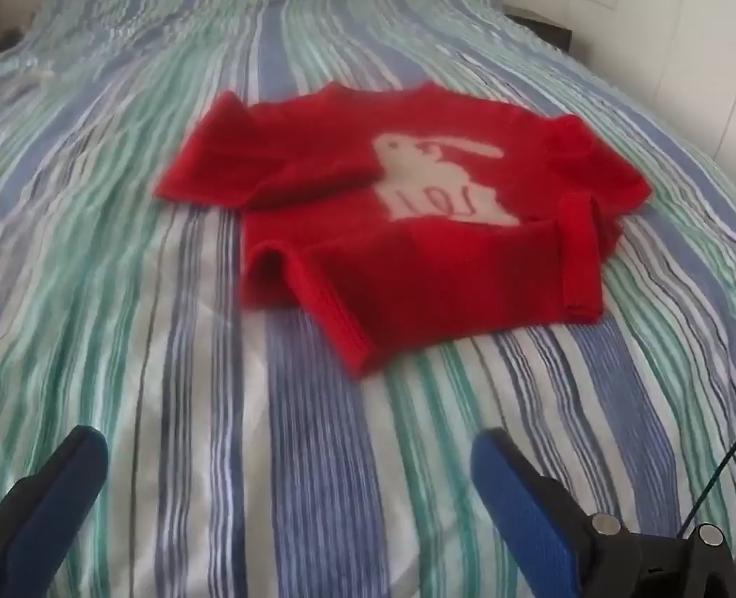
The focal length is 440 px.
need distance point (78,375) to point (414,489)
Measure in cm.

19.8

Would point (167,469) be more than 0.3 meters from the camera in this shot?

No

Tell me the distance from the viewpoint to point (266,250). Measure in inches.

9.9

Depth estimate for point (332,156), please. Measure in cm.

39.1

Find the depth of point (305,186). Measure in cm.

34.3

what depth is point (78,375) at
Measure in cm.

21.1

